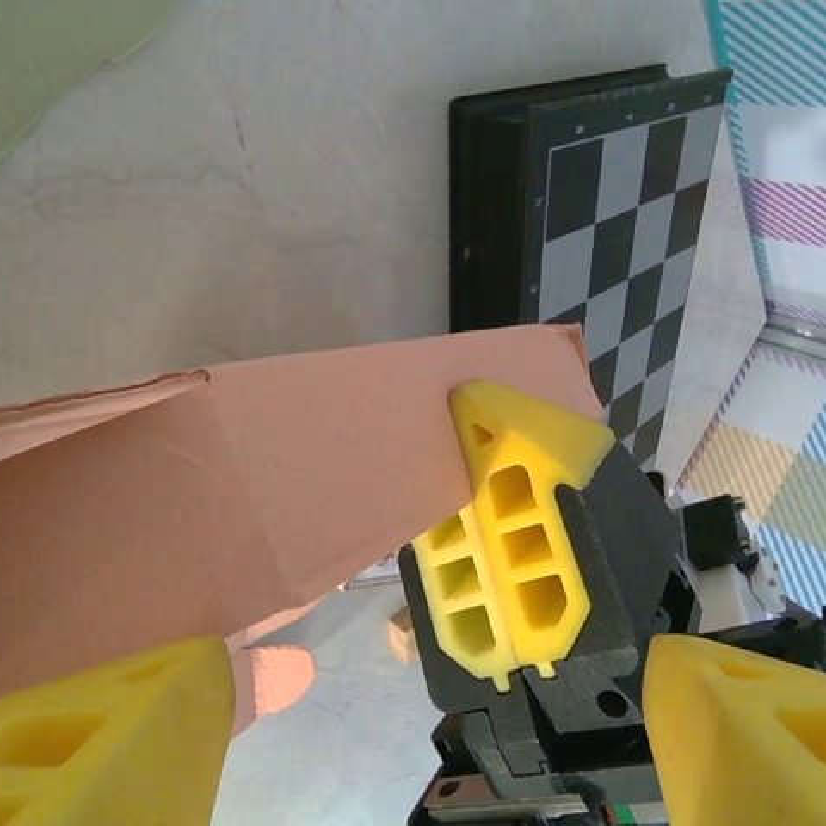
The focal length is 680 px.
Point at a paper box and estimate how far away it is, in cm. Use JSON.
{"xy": [76, 532], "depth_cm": 9.8}
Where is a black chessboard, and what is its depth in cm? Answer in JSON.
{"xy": [577, 176], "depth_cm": 30.0}
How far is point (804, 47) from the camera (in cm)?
42.7
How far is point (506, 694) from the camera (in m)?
0.141
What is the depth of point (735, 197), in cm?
53.8
